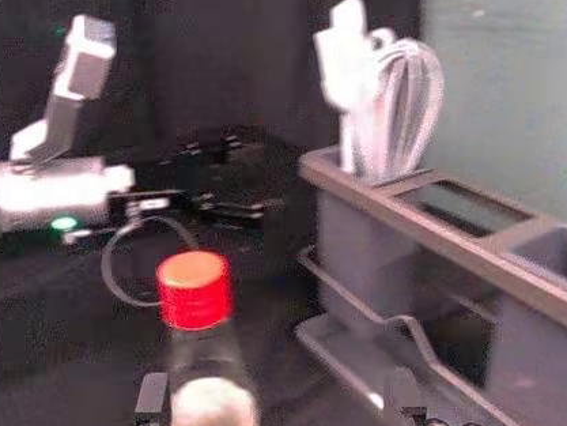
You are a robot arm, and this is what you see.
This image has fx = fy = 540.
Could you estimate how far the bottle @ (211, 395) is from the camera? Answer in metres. Roughly 0.225 metres from the viewpoint.
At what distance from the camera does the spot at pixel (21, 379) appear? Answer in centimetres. Close to 40.4 centimetres.
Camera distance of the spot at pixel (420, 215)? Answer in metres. 0.291 metres or so.
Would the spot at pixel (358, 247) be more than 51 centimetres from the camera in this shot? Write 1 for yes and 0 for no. 0
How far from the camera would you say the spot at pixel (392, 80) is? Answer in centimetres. Looks like 32.3 centimetres.
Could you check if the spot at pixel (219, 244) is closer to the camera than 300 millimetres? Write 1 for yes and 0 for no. 0
